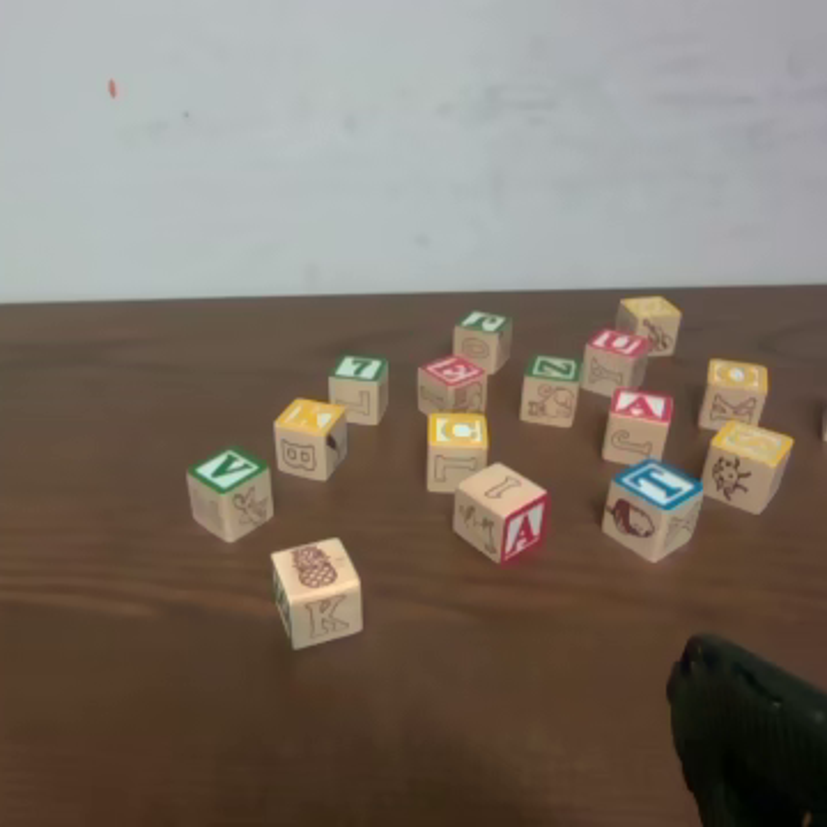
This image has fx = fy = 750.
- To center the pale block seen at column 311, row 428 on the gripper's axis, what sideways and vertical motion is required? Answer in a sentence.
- The in-plane displacement from the gripper axis to the pale block seen at column 311, row 428 amounts to 0.004 meters to the right and 0.106 meters down.
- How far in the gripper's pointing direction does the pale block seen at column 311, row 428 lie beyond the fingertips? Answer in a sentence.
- In the pointing direction, the distance still to close between the jaws and the pale block seen at column 311, row 428 is 0.277 meters.
